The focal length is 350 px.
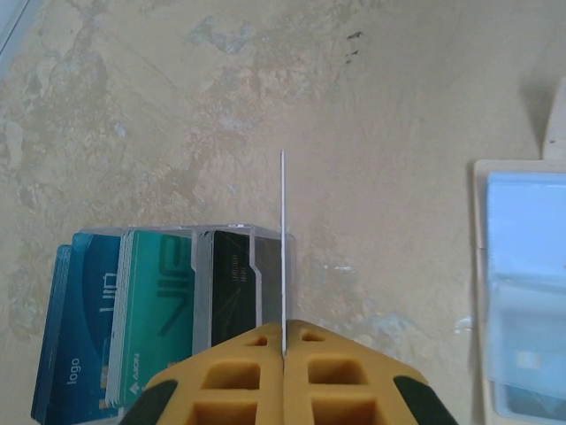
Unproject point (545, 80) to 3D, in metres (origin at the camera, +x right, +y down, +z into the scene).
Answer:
(0.182, -0.089, 0.234)

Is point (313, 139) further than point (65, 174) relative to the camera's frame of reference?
No

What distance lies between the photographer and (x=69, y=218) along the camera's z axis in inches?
10.91

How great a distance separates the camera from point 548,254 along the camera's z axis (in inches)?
7.90

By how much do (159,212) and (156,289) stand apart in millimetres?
89

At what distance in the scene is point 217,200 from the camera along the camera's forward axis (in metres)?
0.26

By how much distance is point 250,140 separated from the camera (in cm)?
26.5

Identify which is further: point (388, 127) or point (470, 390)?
point (388, 127)

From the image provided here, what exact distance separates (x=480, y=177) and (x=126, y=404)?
241 mm

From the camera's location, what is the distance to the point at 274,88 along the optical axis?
0.27 metres

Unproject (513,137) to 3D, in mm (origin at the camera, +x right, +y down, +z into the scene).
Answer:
(156, -48, 227)

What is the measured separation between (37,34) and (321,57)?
293 millimetres

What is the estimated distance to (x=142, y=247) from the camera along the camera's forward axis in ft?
0.61

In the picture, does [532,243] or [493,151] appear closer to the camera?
[532,243]

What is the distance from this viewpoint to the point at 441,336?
8.03 inches

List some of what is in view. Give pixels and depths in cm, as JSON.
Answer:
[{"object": "card holder", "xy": [522, 292], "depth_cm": 19.8}]

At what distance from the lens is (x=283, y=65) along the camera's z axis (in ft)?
0.91

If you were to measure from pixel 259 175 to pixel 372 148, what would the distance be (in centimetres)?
8.4
